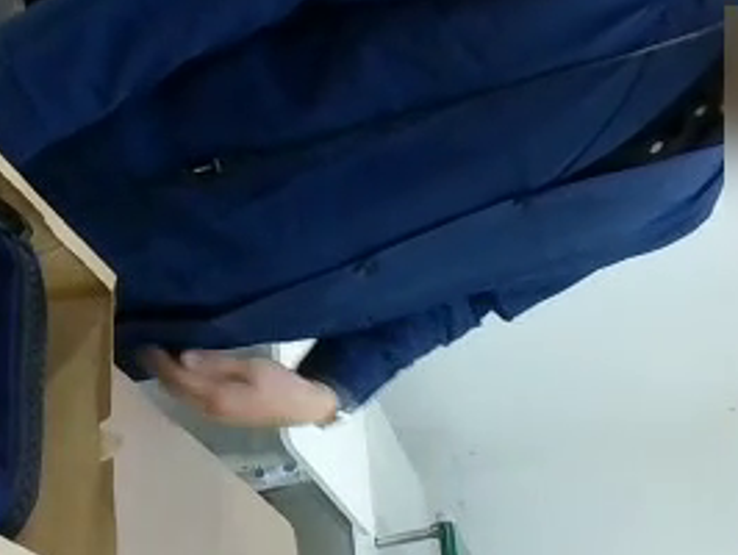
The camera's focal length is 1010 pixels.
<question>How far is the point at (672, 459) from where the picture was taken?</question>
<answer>Estimated at 4.09 m.</answer>
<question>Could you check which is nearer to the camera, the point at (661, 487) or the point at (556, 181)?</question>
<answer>The point at (556, 181) is closer to the camera.</answer>
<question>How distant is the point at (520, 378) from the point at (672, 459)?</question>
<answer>roughly 0.78 m</answer>
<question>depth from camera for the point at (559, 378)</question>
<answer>Maybe 3.97 m.</answer>
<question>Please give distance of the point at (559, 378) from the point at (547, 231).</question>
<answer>~3.22 m</answer>
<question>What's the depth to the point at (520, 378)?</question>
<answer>That's 3.97 m.</answer>
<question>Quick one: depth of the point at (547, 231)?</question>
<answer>0.84 m.</answer>
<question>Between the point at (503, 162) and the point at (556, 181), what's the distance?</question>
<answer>About 0.05 m.</answer>
